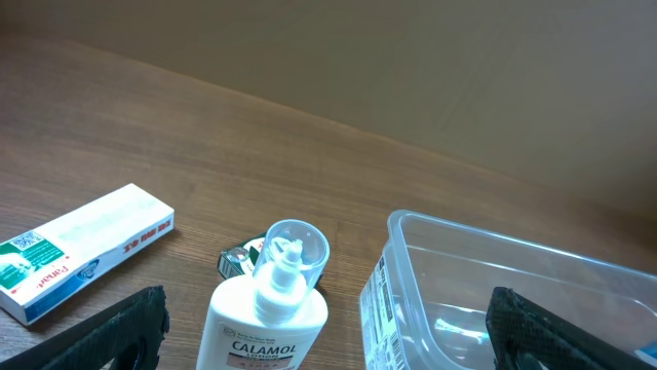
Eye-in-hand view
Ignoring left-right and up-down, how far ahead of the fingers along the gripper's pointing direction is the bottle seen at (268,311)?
41 millimetres
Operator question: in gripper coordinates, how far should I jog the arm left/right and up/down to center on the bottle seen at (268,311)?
Left: 28 millimetres, down: 47 millimetres
